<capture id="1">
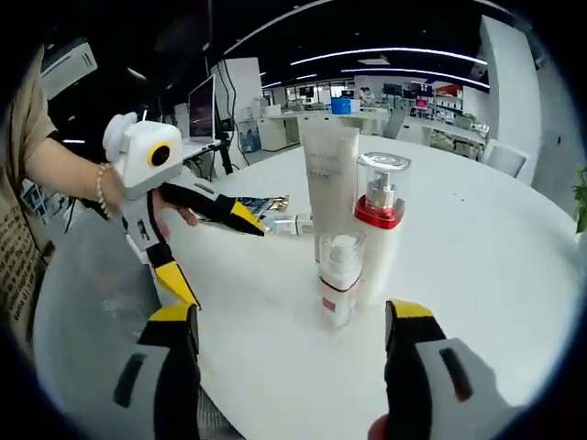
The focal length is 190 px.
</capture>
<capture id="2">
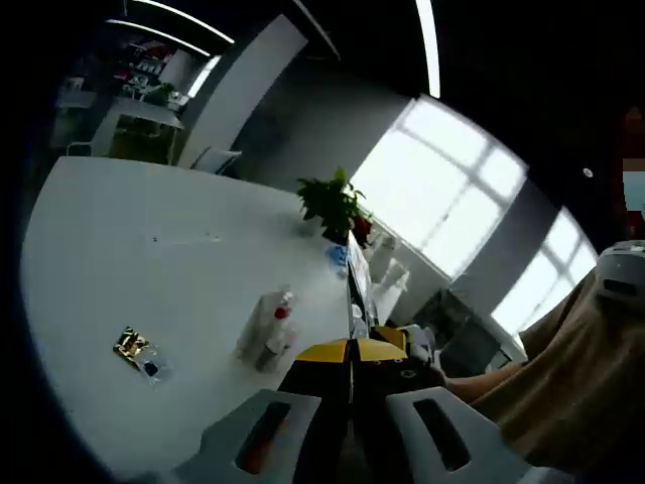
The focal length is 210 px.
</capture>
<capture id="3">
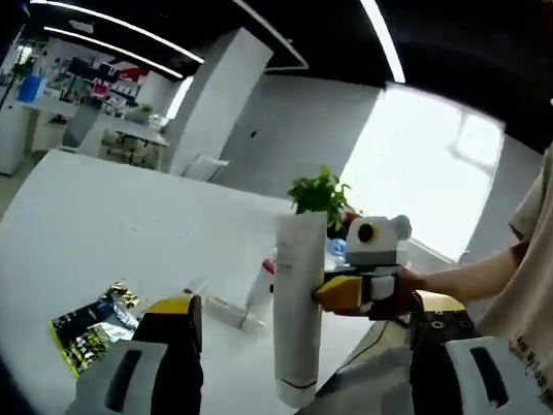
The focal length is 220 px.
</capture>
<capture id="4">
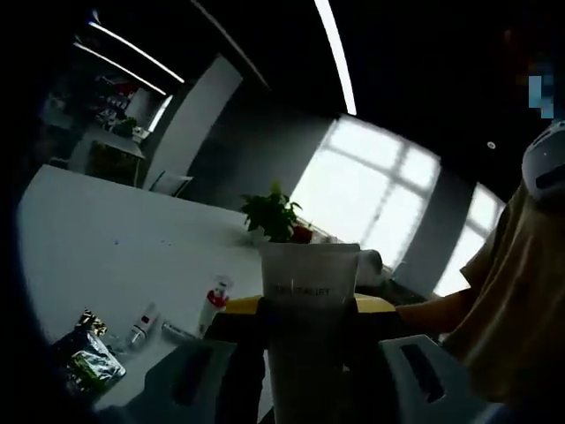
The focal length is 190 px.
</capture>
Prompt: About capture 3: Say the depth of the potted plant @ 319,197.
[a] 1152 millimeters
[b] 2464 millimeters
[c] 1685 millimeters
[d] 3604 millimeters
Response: [a]

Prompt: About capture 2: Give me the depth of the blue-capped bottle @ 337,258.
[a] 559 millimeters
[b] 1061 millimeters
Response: [b]

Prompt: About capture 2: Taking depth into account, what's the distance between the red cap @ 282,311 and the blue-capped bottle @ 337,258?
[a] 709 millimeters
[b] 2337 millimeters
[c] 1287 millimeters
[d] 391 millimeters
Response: [a]

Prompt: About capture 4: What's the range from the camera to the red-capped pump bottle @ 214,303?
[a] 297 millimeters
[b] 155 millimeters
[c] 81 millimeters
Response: [a]

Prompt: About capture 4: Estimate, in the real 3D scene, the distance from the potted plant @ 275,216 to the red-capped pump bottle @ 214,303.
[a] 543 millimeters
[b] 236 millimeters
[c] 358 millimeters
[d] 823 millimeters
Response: [d]

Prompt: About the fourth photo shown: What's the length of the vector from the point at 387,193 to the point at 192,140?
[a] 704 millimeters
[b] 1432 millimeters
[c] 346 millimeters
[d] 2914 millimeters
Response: [d]

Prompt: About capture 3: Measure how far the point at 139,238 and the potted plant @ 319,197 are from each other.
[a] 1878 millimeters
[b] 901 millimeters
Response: [b]

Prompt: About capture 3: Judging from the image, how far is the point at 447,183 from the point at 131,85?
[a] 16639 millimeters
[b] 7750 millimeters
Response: [b]

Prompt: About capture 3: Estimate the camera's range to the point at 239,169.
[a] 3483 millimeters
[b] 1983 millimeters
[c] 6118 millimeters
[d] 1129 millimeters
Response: [a]

